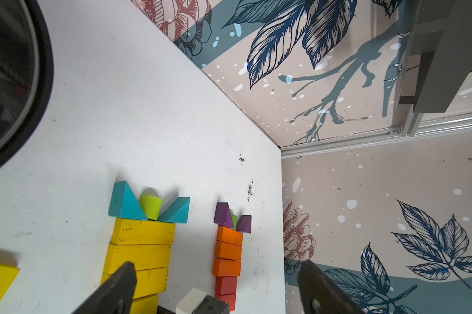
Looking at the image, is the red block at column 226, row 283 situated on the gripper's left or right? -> right
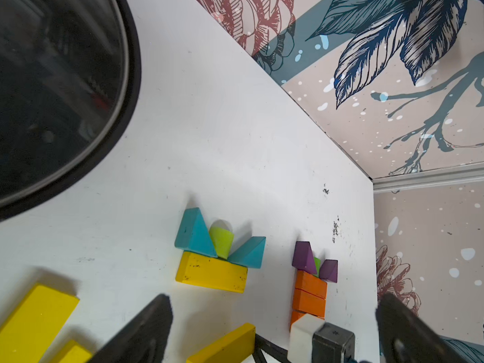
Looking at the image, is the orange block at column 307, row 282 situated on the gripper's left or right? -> right
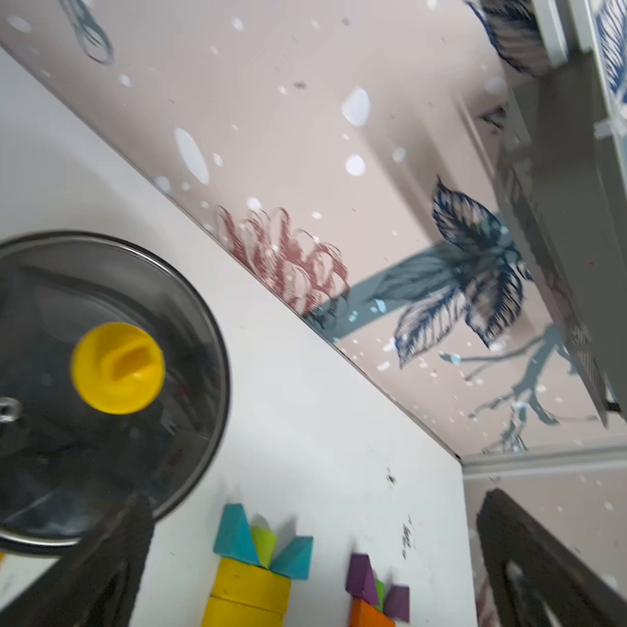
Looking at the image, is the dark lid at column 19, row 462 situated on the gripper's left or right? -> left
